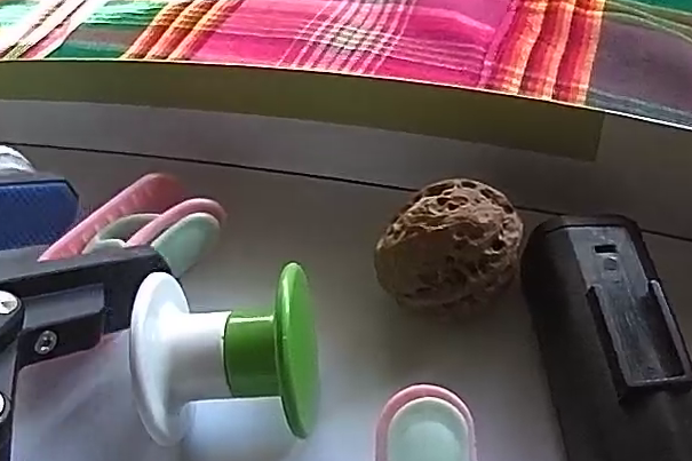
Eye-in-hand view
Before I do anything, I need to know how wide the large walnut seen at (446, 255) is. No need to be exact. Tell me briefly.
Around 30mm, I'd say.

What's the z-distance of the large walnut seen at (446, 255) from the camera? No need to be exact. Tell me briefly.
About 136mm.

